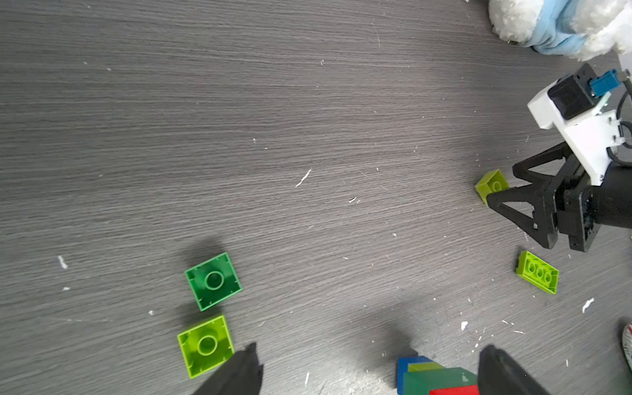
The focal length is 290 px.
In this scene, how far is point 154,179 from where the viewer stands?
0.27 metres

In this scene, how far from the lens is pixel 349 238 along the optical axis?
0.30 m

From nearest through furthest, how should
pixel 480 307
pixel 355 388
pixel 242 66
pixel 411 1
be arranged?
pixel 355 388, pixel 242 66, pixel 480 307, pixel 411 1

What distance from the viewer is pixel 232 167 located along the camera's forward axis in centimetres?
28.2

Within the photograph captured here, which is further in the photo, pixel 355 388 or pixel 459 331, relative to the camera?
pixel 459 331

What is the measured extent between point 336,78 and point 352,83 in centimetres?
1.9

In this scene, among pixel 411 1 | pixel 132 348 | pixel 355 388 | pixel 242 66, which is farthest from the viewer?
pixel 411 1

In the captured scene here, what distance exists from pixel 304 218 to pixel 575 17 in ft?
1.34

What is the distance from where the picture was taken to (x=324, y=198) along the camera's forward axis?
0.30 m

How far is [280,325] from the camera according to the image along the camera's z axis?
0.27 metres

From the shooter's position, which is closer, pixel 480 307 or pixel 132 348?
pixel 132 348

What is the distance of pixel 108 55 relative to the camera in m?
0.27

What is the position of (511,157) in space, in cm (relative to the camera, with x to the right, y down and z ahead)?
(27.5, -5.3, 37.5)

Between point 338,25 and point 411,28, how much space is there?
0.10 meters

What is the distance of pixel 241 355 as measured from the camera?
96 mm

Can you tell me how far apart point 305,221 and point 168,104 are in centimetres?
15.1

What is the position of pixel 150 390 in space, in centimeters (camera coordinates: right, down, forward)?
(-12.1, 13.6, 24.1)

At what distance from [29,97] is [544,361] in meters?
0.57

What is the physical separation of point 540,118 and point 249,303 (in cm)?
30.3

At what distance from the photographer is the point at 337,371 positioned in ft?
0.90

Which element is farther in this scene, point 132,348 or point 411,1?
point 411,1

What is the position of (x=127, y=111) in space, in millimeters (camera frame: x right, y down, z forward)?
(-152, -66, 270)

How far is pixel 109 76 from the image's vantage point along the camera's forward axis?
27.1 centimetres
